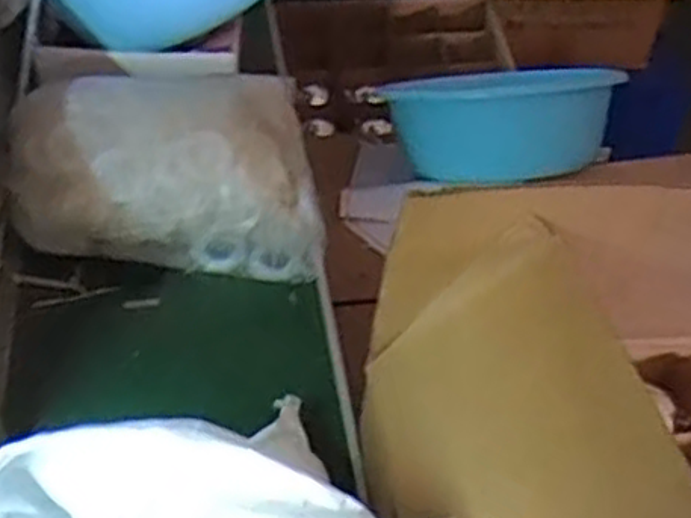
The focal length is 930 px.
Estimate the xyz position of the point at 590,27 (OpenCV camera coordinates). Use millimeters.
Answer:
(555, -525, 2105)

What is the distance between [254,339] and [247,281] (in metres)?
0.065

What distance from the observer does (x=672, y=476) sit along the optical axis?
0.583 meters

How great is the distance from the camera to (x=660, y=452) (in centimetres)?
60.0

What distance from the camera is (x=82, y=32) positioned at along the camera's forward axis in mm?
1155

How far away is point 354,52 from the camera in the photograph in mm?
1855

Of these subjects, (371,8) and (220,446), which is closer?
(220,446)

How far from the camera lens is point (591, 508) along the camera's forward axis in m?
0.605

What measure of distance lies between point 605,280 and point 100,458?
19.08 inches

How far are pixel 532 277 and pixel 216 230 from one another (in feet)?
1.337

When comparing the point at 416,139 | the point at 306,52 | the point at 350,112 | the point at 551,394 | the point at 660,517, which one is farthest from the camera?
the point at 306,52

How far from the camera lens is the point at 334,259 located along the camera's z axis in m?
1.274

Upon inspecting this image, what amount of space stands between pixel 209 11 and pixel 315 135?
1.735 ft

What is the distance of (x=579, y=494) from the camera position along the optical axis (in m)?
0.614

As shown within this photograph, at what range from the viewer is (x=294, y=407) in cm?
89.4

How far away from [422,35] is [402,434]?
4.212 ft

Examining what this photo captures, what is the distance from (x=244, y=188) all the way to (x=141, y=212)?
113 mm

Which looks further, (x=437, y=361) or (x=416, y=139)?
(x=416, y=139)

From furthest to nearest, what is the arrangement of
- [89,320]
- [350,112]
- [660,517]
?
1. [350,112]
2. [89,320]
3. [660,517]

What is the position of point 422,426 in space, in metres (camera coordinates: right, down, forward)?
(0.058, 0.127, 0.702)

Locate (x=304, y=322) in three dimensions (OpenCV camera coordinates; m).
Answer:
(-0.045, 0.070, 1.023)

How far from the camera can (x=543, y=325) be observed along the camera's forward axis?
707mm

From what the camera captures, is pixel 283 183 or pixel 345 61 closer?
pixel 283 183
